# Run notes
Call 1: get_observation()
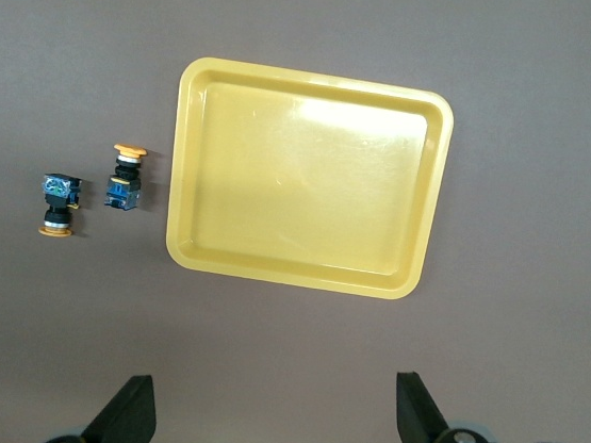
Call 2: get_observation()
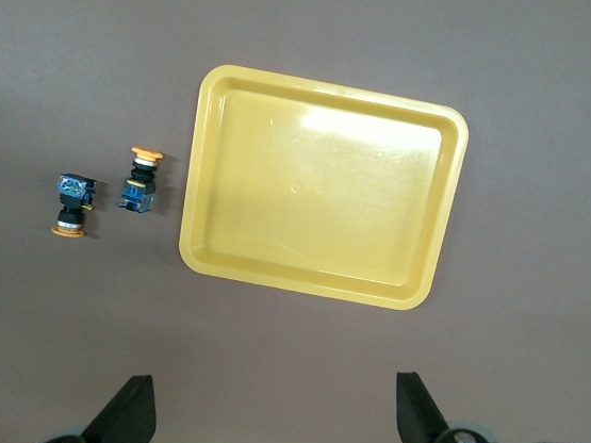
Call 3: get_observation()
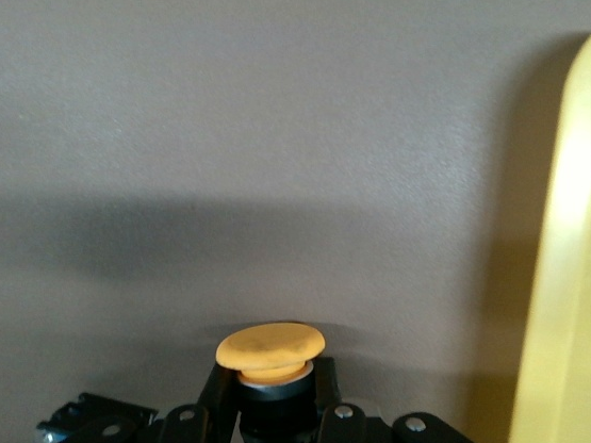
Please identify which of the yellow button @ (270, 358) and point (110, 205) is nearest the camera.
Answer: yellow button @ (270, 358)
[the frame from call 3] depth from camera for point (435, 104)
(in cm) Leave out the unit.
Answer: 16
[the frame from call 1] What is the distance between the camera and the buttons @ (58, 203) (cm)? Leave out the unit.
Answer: 53
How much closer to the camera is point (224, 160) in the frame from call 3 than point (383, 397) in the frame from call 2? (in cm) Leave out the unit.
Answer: 42
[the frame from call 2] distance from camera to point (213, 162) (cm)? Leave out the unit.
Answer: 54
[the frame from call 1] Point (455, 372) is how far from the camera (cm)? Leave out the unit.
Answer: 58
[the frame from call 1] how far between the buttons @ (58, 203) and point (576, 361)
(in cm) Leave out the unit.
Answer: 73
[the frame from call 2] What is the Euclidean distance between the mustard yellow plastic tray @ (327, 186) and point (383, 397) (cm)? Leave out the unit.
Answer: 31
